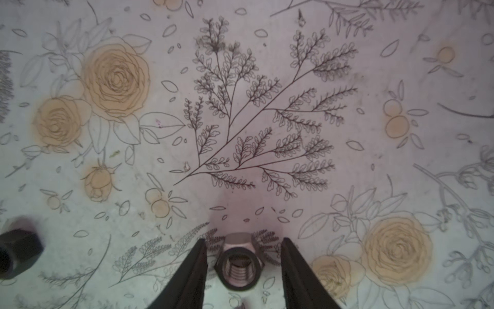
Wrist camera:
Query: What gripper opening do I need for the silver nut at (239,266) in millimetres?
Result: 23
